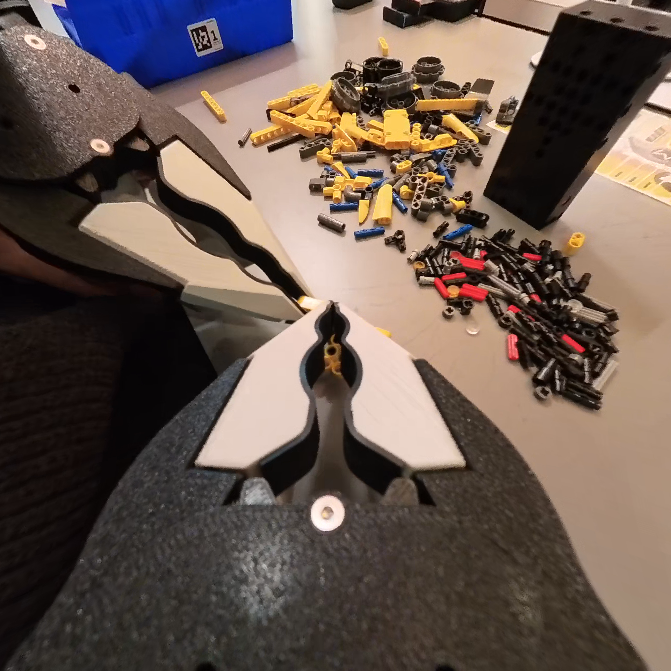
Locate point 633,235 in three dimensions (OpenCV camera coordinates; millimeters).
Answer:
(218, -74, 206)

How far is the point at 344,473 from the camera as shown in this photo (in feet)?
0.467

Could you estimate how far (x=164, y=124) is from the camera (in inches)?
5.17

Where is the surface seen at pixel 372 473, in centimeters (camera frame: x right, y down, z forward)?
(1.0, 3.6, 7.3)

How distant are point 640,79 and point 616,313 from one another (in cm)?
11.8

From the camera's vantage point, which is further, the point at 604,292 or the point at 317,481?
the point at 604,292

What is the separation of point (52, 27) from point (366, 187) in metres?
0.854

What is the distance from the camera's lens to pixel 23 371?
10.2 cm

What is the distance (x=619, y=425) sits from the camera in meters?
0.145

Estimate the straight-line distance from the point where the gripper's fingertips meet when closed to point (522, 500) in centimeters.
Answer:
11.3

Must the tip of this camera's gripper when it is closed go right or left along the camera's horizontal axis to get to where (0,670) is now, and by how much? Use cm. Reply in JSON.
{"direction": "left", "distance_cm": 8.8}

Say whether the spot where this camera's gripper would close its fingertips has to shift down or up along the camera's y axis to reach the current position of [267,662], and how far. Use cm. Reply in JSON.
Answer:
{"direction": "down", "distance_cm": 5.7}

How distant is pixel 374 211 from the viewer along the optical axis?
0.748ft

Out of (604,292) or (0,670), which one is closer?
(0,670)

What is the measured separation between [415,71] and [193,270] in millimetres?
398

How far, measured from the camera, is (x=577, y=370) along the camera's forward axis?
0.153m

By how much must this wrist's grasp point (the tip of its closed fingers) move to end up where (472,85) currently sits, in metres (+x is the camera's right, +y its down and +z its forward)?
(0.148, -0.255, 0.151)

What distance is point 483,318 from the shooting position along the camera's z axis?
18.1 centimetres

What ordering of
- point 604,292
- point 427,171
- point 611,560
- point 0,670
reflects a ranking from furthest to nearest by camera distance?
1. point 427,171
2. point 604,292
3. point 611,560
4. point 0,670

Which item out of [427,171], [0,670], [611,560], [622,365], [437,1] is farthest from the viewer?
[437,1]

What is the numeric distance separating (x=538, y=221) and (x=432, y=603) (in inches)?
9.91

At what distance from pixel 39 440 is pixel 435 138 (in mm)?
340

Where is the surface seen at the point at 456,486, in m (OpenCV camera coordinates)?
(0.026, 0.033, 0.061)

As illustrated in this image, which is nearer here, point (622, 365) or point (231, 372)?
point (231, 372)

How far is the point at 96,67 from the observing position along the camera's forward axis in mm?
118

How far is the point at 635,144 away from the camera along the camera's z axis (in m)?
0.258

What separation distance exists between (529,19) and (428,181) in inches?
17.75
